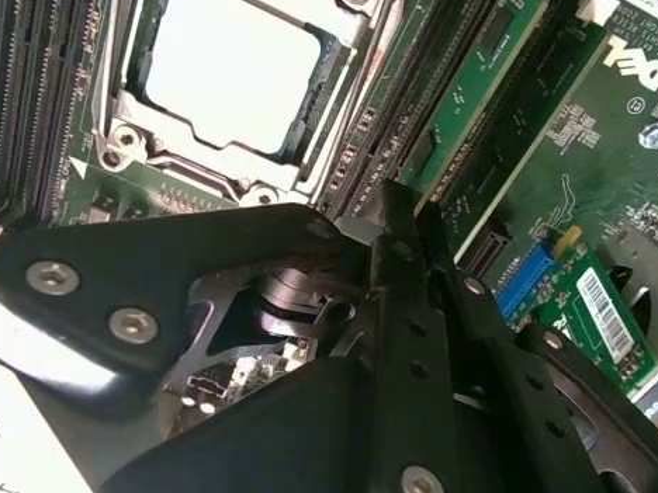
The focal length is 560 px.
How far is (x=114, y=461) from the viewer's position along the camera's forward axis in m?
0.071

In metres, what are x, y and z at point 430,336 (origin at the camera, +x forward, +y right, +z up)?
(0.094, 0.017, -0.015)

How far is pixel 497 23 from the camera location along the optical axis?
0.147 metres

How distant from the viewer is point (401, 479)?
65 millimetres

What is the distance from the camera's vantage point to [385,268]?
11.7cm

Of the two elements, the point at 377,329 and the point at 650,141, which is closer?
the point at 377,329

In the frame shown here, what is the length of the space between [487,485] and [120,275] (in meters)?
0.061

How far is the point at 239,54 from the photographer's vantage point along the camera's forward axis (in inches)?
6.18

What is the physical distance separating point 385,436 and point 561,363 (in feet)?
0.194

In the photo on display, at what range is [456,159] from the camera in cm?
17.2

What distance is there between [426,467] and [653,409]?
8.7 cm

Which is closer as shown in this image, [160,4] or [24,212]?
[160,4]

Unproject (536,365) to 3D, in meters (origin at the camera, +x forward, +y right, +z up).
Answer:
(0.099, 0.037, -0.022)

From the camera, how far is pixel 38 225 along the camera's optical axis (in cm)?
20.2

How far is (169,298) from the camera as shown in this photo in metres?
0.083

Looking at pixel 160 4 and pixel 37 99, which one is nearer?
pixel 160 4

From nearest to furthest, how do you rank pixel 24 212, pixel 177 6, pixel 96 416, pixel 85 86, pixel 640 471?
pixel 96 416
pixel 640 471
pixel 177 6
pixel 85 86
pixel 24 212

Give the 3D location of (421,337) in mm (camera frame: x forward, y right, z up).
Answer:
(92, 15, -15)

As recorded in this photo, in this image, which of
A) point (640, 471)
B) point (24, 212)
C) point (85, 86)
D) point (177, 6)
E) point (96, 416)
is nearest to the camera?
point (96, 416)

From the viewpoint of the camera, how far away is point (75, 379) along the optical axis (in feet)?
0.235

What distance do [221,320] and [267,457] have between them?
0.125ft

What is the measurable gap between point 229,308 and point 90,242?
3.2 centimetres

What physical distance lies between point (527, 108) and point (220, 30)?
0.087 m
